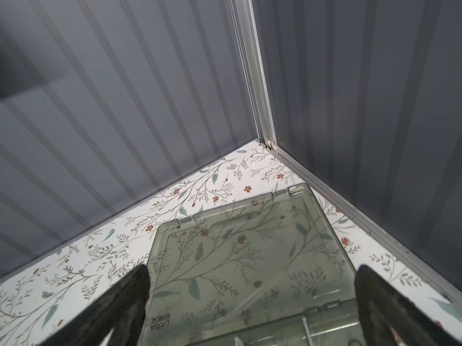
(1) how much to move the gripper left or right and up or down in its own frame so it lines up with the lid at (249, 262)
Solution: Left: 0.2 cm, down: 19.7 cm.
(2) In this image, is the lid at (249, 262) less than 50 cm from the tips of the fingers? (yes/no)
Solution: Yes.
